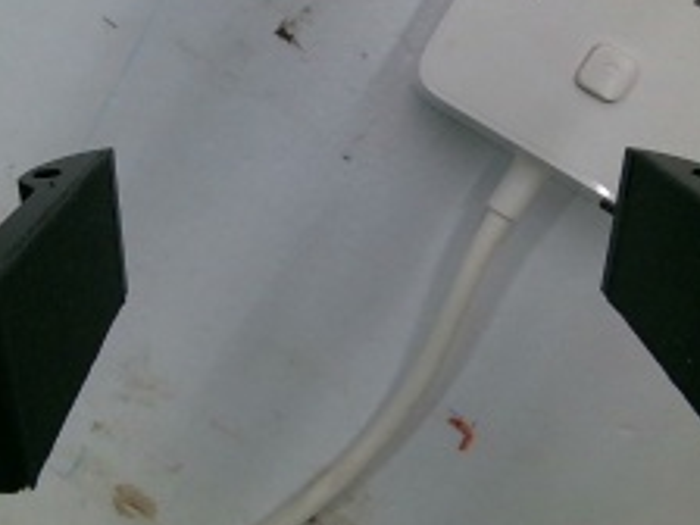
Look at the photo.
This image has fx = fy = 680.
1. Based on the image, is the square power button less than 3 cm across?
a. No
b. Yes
b
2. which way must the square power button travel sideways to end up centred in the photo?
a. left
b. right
a
